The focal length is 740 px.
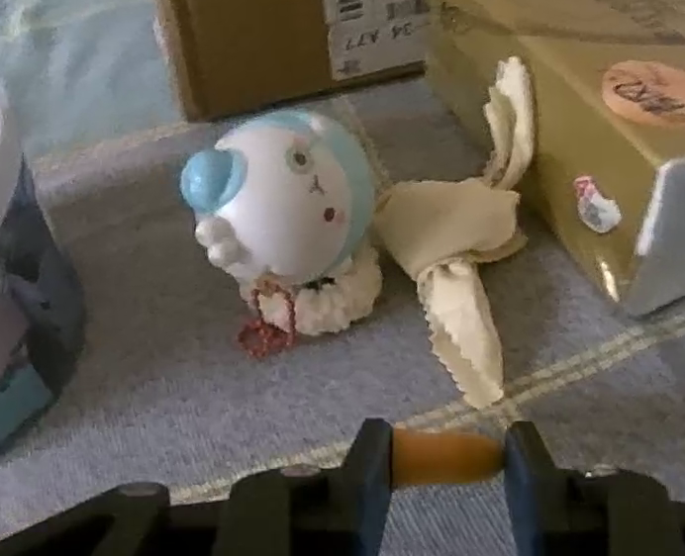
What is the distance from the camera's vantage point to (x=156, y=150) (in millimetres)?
273

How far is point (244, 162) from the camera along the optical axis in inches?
6.92

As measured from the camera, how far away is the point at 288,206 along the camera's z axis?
0.176m

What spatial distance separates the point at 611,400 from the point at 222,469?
10.4cm

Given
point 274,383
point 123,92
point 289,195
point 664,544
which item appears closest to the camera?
point 664,544

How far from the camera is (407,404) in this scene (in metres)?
0.193

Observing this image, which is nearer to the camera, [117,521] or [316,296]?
[117,521]

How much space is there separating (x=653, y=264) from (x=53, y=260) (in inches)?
6.52

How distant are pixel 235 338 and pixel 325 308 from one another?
29 millimetres

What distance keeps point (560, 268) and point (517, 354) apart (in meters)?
0.035

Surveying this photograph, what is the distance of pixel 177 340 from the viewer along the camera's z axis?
0.698ft

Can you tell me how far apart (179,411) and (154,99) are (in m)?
0.152

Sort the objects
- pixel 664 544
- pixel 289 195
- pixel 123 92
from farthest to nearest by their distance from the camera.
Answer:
1. pixel 123 92
2. pixel 289 195
3. pixel 664 544

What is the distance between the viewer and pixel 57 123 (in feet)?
0.957

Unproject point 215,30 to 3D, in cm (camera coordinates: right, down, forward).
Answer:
(-4.7, -8.7, 24.9)

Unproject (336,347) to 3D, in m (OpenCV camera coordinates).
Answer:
(-0.002, 0.019, 0.207)

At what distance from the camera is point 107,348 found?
0.699ft

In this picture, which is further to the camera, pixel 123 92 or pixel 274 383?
pixel 123 92

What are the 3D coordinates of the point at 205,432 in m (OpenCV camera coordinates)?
(-0.037, 0.041, 0.191)

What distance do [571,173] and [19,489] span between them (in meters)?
0.177

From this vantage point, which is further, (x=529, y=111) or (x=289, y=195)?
(x=529, y=111)

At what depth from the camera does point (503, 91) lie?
216 millimetres

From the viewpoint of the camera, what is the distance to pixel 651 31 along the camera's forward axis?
0.649 ft
